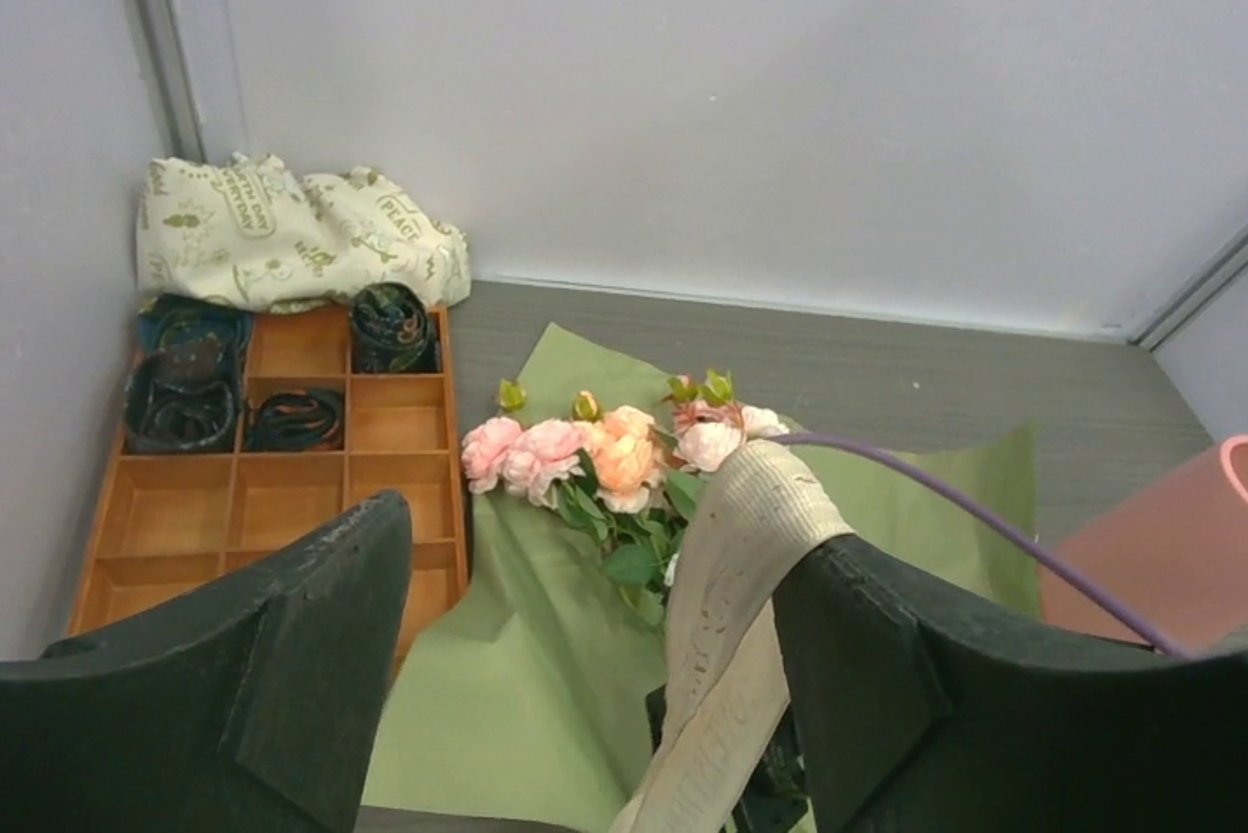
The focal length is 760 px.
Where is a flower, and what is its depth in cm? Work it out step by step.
Location: (493, 435)
Endpoints: (469, 481), (502, 415)
Size in the image = √((502 − 469)² + (481 − 415)²) = 74 px
Physical size ≈ 6.2 cm
Distance from the camera = focal length × physical size / size in the image = 760 × 6.2 / 74 = 63.7 cm
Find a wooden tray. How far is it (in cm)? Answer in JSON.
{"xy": [199, 514], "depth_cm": 59.4}
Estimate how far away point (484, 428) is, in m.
0.639
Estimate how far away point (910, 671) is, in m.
0.080
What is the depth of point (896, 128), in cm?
76.0
